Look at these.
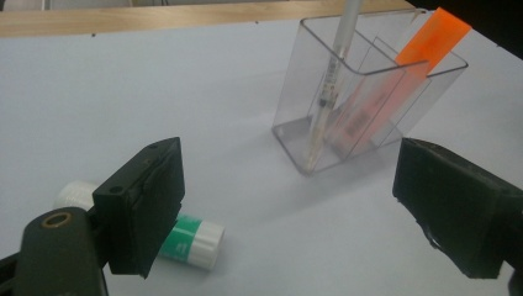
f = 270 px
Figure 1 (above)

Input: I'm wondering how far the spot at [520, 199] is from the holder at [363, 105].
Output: About 0.111 meters
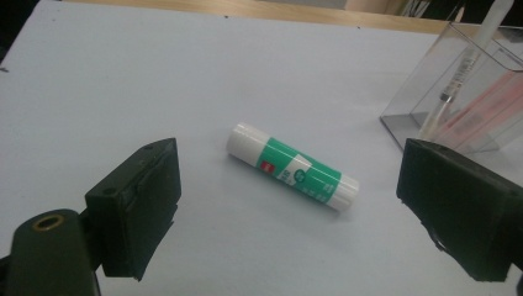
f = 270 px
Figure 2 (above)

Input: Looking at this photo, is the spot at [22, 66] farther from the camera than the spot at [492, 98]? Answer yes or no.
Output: Yes
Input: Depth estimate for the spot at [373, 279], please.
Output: About 0.171 meters
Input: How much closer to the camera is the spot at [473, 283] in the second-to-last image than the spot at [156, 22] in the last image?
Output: 0.118 meters
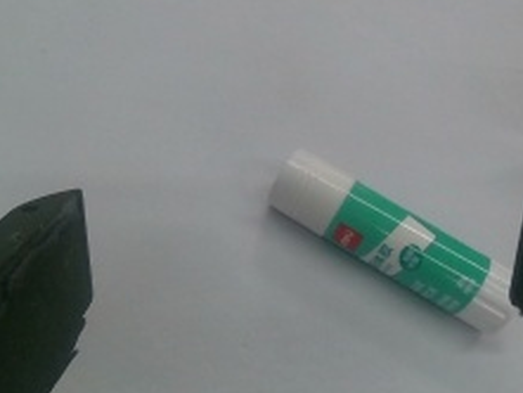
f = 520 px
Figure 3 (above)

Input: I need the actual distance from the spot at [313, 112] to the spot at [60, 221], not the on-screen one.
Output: About 0.189 meters
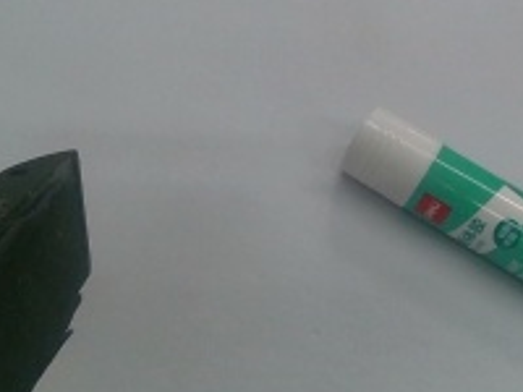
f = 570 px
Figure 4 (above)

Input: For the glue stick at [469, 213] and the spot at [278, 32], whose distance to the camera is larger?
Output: The spot at [278, 32]
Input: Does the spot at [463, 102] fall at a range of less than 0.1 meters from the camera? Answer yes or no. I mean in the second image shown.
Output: No
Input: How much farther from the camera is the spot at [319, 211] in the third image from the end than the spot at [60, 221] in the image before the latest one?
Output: 0.111 meters
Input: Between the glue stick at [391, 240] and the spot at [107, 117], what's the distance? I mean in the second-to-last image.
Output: About 0.130 meters
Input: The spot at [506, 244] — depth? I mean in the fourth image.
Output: About 0.178 meters
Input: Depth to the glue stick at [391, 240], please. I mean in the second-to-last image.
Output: About 0.187 meters
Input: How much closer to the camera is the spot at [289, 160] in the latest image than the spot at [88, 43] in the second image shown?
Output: 0.054 meters
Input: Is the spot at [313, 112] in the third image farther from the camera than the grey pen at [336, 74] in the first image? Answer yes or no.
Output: Yes
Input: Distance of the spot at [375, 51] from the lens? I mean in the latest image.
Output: About 0.248 meters
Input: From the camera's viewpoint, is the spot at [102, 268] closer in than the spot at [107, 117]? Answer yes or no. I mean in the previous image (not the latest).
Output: Yes
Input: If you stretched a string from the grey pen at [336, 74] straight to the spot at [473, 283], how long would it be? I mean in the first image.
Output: About 0.175 meters
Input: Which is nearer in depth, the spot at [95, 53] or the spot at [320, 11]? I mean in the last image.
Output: The spot at [95, 53]
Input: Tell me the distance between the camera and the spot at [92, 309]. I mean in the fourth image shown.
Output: About 0.163 meters
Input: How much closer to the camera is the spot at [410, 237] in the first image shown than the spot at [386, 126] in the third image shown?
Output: 0.063 meters
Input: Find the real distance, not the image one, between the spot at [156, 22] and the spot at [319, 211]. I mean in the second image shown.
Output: About 0.273 meters
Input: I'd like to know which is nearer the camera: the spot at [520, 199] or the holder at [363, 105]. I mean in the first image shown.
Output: The spot at [520, 199]
